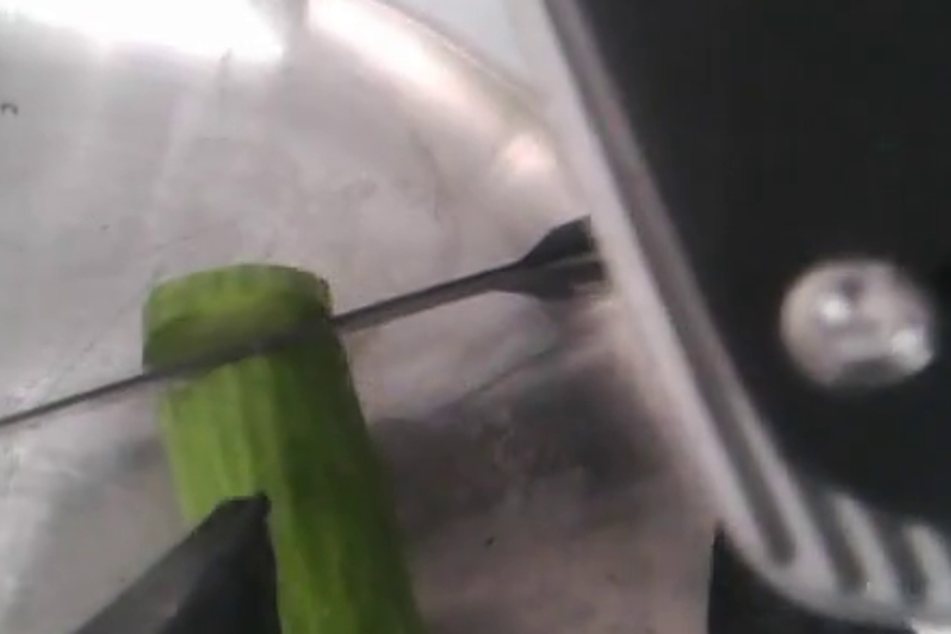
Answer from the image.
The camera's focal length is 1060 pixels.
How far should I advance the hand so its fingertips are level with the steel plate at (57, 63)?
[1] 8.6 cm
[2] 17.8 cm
1
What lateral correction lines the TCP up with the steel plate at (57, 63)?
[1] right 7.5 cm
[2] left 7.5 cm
2
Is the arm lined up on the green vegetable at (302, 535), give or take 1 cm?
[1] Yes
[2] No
2
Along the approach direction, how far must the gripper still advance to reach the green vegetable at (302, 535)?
0.9 cm
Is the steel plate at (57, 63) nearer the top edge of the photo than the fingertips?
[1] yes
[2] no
1
